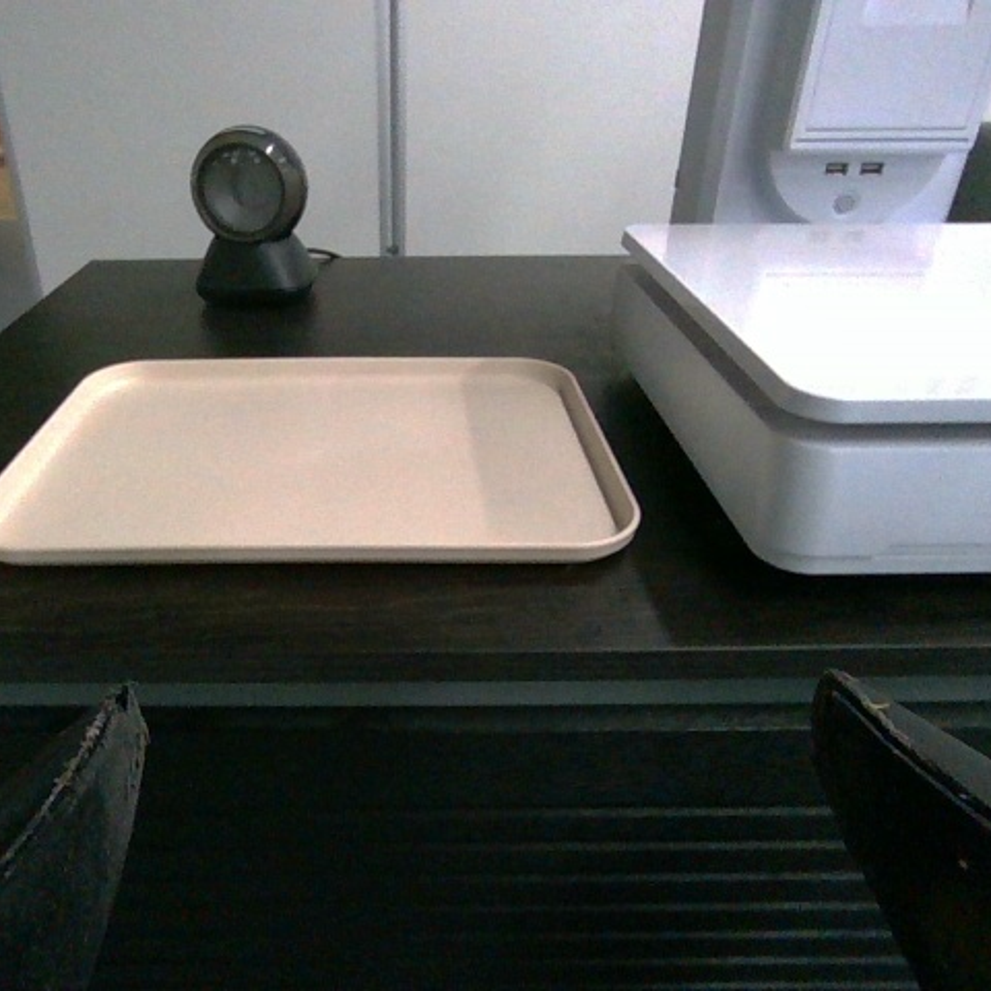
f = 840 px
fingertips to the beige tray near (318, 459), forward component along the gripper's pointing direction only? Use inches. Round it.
Still 13 in.
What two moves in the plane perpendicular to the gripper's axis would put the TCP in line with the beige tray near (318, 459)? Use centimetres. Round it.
Move the gripper 5 cm left and 13 cm down.
